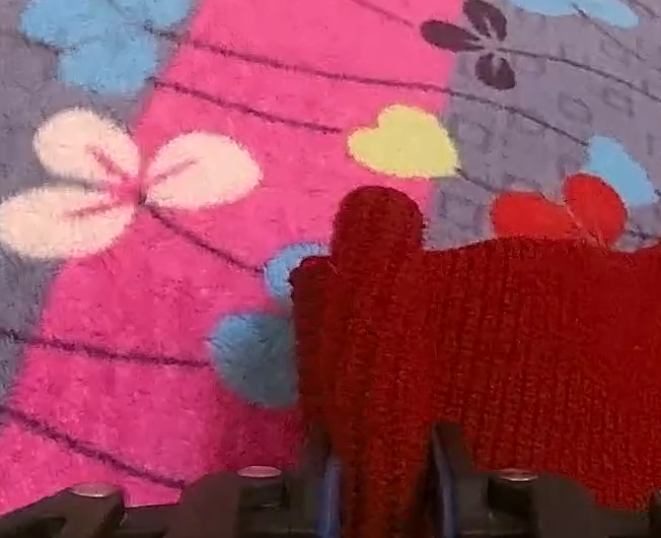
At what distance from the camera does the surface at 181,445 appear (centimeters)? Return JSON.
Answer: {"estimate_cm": 19.5}
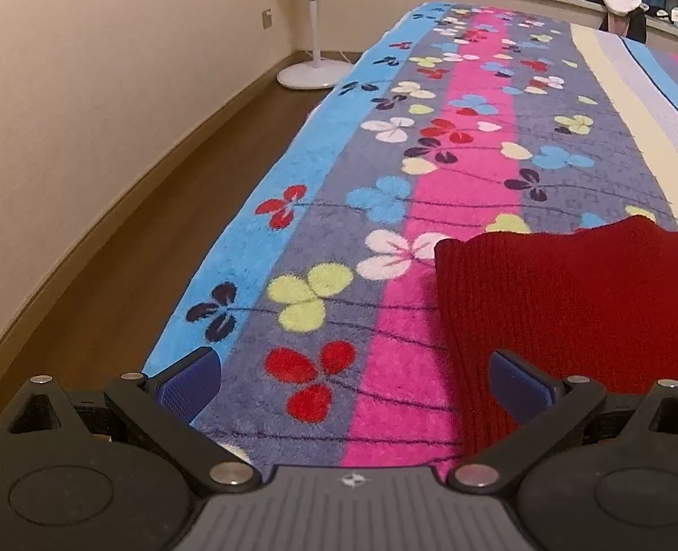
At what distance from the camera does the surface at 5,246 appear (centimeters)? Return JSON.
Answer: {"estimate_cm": 78.4}
